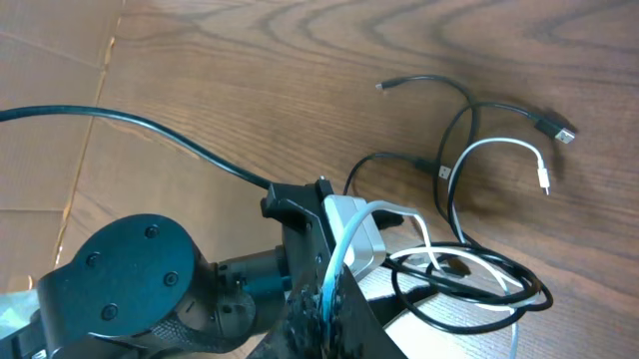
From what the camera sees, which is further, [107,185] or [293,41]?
[107,185]

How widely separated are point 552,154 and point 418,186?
0.13 m

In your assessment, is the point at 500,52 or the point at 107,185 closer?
the point at 500,52

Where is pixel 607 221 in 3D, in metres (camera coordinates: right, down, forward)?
(0.257, 0.039, 0.284)

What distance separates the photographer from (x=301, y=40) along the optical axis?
1.617 ft

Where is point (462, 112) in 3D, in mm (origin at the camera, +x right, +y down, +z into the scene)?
(162, -73, 357)

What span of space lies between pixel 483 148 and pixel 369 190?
13.7 cm

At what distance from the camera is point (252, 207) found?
0.51 m

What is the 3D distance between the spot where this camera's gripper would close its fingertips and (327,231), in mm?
76

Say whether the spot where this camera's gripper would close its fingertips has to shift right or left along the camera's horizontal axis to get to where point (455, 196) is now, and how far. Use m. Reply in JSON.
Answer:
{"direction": "right", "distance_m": 0.152}

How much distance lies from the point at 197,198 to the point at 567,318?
53.5cm

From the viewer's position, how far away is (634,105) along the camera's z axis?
0.28 metres

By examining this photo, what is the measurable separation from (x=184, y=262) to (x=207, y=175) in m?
0.44

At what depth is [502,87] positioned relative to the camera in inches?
13.37

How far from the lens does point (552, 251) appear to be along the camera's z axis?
0.30 metres

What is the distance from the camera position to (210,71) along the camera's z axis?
0.60 m

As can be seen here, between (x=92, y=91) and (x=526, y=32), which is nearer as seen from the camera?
(x=526, y=32)

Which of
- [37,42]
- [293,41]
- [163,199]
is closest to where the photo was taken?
[293,41]

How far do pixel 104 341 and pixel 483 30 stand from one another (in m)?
0.42

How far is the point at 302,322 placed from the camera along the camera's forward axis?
0.06 meters

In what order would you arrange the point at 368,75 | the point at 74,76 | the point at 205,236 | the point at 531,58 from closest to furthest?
the point at 531,58 < the point at 368,75 < the point at 205,236 < the point at 74,76

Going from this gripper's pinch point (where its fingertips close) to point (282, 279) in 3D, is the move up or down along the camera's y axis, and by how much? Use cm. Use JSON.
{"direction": "down", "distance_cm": 3.5}

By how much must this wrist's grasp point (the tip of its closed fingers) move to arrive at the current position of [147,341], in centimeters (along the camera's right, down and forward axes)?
(-7.7, 4.0, 5.2)

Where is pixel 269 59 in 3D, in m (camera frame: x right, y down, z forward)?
(-0.077, -0.192, 0.523)

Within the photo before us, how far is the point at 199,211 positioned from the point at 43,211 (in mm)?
527

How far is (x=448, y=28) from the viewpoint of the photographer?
37.7 cm

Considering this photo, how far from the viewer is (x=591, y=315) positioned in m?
0.28
